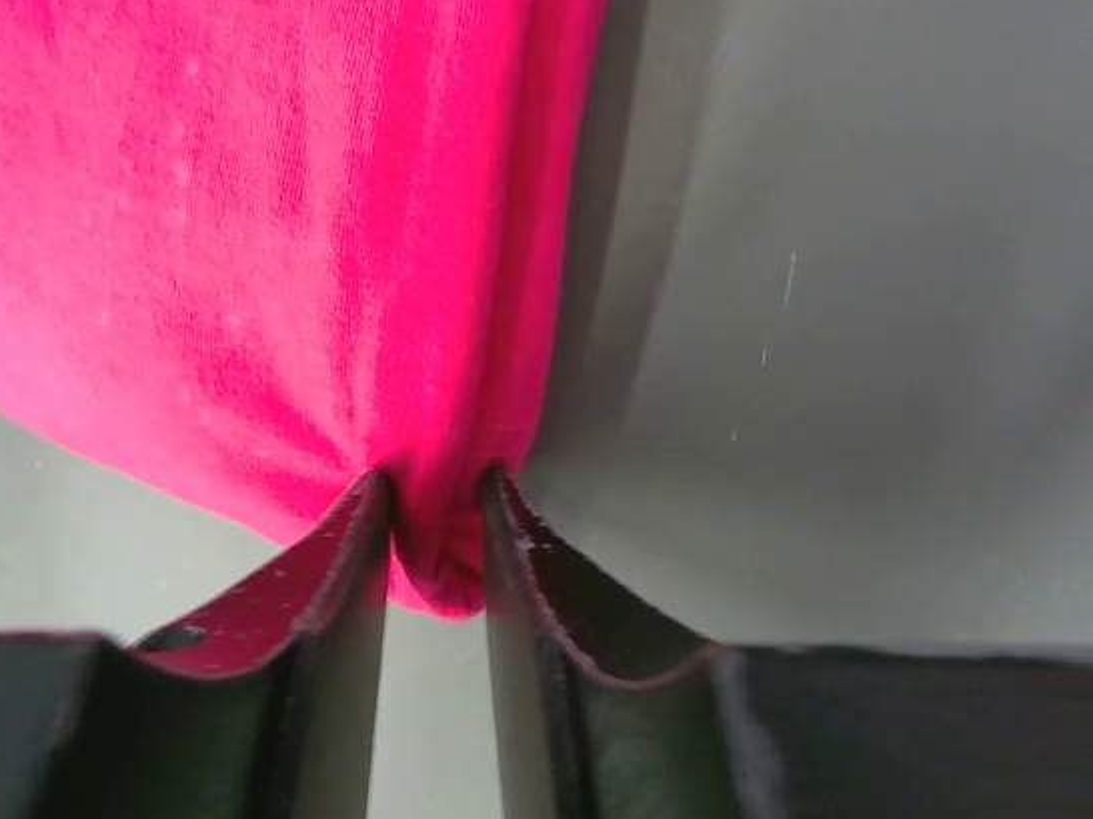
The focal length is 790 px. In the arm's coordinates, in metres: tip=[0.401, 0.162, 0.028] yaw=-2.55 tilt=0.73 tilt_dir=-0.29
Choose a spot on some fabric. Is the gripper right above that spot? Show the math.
Fabric: pixel (437, 499)
Where the gripper would land: (434, 489)
Offset right in the picture ~ 0.006 m
Offset up in the picture ~ 0.003 m
Picture right, in the arm's axes = (cos(yaw), sin(yaw)) = (cos(-2.55), sin(-2.55)) = (-0.830, -0.558)
Picture up, in the arm's axes = (-sin(yaw), cos(yaw)) = (0.558, -0.830)
Move = offset right * picture right + offset up * picture up = 0.006 * (-0.830, -0.558) + 0.003 * (0.558, -0.830) = (-0.003, -0.006) m
Goal = tip + move = (0.401, 0.162) + (-0.003, -0.006) = (0.398, 0.156) m
Length of the move = sqrt((-0.003)**2 + (-0.006)**2) = 0.007 m
Lined up (within 0.02 m)? 0.007 < 0.02, so yes
